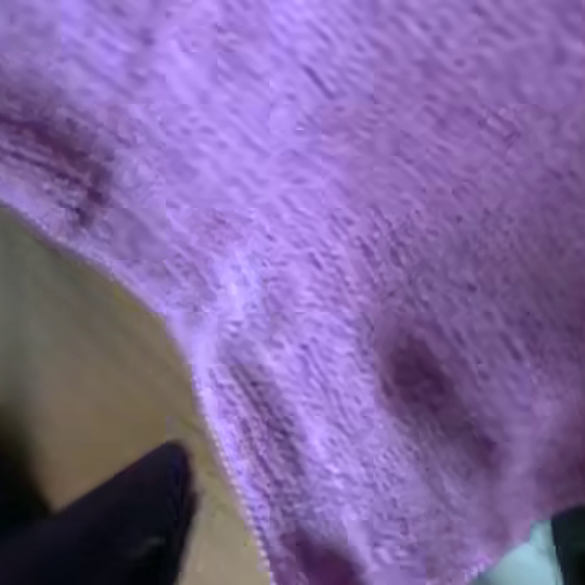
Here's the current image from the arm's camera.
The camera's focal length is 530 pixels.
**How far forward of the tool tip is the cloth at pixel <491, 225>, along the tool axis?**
0.9 inches

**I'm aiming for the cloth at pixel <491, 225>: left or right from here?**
Right

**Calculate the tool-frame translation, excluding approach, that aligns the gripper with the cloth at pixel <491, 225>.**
0.9 inches right, 1.6 inches up

